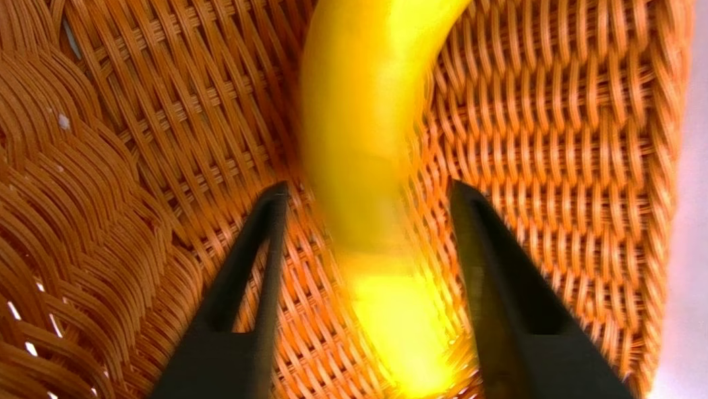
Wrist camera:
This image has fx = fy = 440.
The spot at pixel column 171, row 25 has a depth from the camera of 5.1 inches.
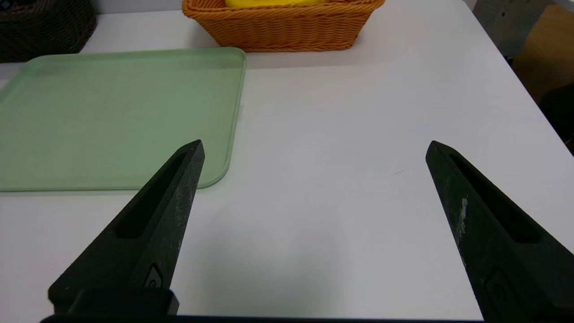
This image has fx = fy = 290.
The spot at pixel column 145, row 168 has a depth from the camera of 14.0 inches.
